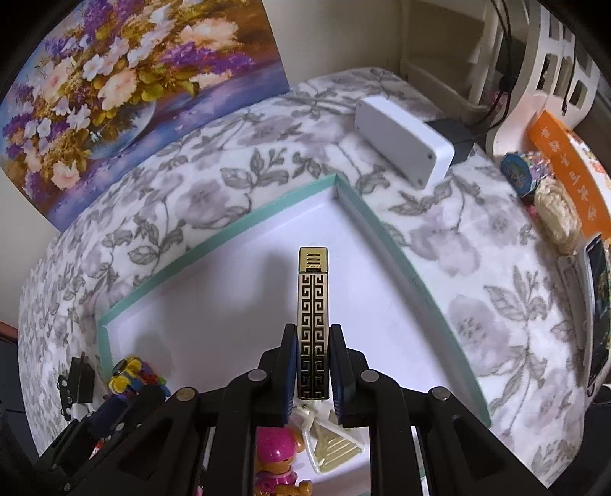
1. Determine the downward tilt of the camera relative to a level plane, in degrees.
roughly 64 degrees
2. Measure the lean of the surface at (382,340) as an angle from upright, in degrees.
roughly 90 degrees
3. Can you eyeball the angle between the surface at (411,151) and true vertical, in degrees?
roughly 7 degrees
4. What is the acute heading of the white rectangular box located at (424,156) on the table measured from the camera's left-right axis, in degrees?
roughly 61 degrees
